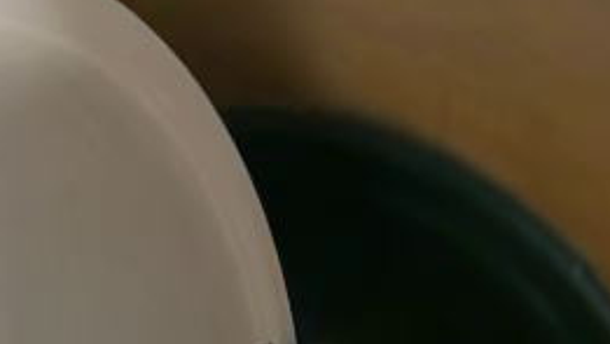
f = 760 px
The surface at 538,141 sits 13.9 inches from the camera.
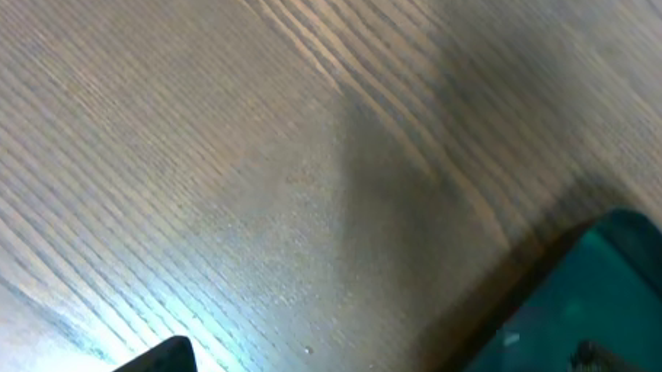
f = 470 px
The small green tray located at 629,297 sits 10.5 inches from the camera.
